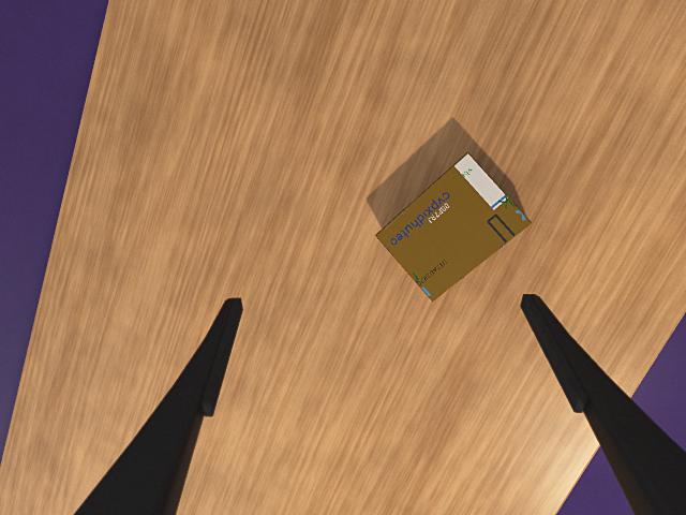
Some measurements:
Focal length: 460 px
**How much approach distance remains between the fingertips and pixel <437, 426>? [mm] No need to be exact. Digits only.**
136

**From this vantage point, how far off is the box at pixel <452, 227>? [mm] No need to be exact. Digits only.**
322

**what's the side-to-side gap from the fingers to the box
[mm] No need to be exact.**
66 right

